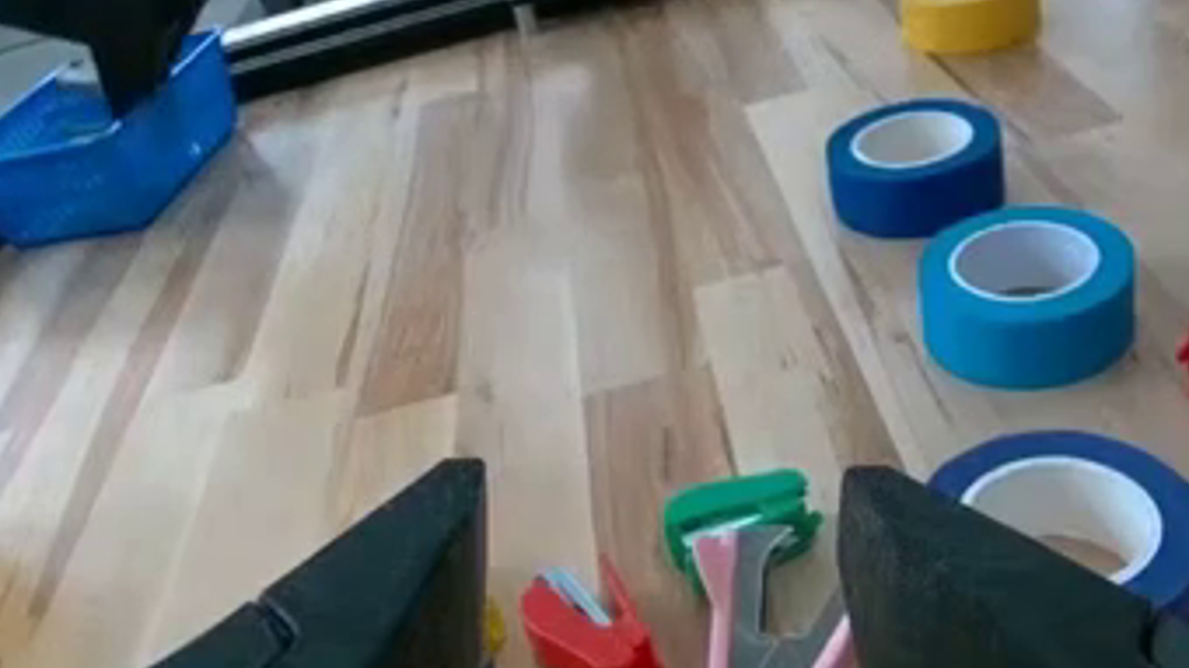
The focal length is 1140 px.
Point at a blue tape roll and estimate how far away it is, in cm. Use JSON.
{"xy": [1068, 484], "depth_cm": 26.7}
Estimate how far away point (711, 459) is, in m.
0.337
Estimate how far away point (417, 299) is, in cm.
46.1
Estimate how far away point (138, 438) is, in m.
0.429
